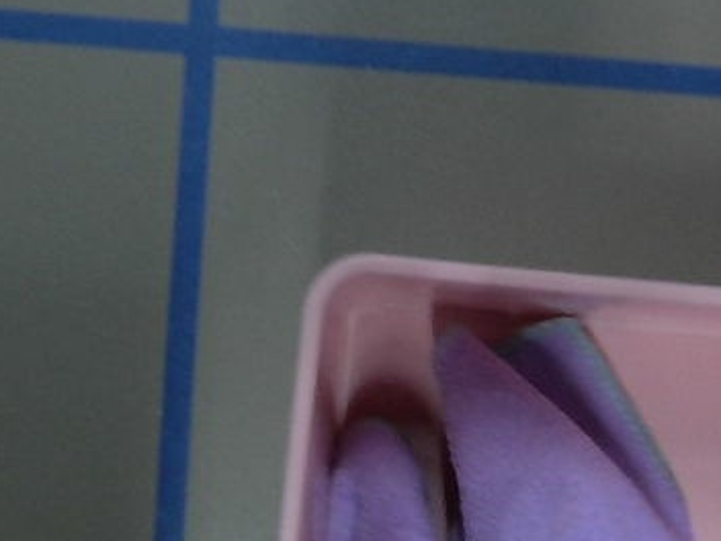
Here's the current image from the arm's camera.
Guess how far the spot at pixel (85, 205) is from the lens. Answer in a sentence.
The camera is separated from the spot at pixel (85, 205) by 337 mm.
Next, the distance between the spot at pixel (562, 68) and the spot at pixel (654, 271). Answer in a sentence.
Measured point to point, the spot at pixel (562, 68) and the spot at pixel (654, 271) are 79 mm apart.
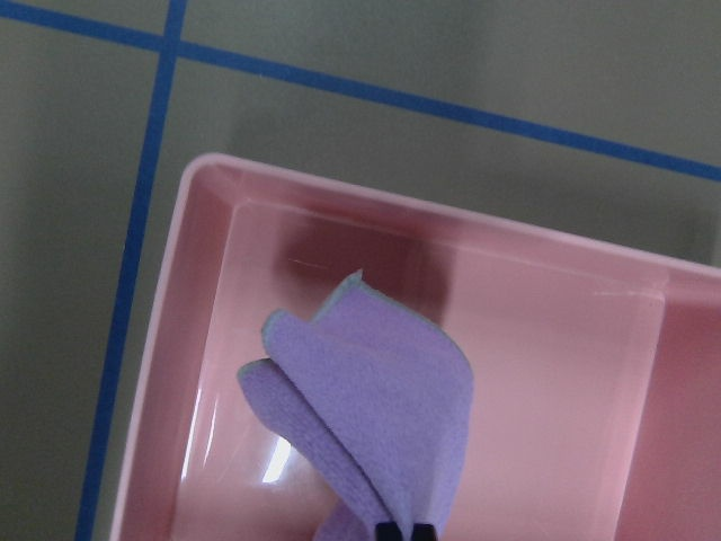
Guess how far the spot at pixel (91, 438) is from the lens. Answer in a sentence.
The camera is separated from the spot at pixel (91, 438) by 325 mm.
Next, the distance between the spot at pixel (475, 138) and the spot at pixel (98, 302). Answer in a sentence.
Measured point to point, the spot at pixel (475, 138) and the spot at pixel (98, 302) are 262 mm apart.
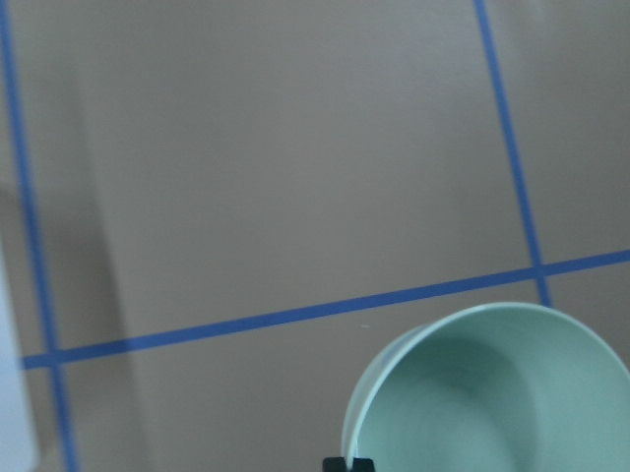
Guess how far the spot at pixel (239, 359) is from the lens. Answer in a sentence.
The camera is separated from the spot at pixel (239, 359) by 360 mm.
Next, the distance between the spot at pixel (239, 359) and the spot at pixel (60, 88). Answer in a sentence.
Measured point to point, the spot at pixel (239, 359) and the spot at pixel (60, 88) are 257 mm apart.
